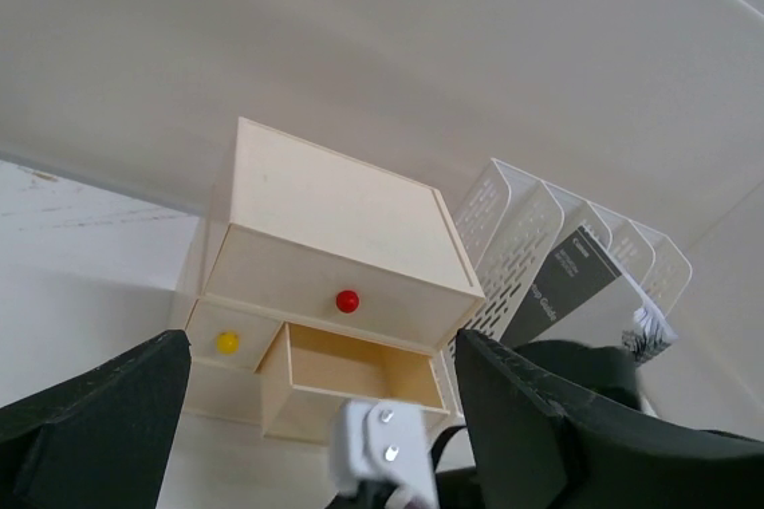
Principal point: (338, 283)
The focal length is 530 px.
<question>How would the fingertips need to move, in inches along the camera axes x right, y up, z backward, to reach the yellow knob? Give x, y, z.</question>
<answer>(-3.6, -1.3, -11.7)</answer>
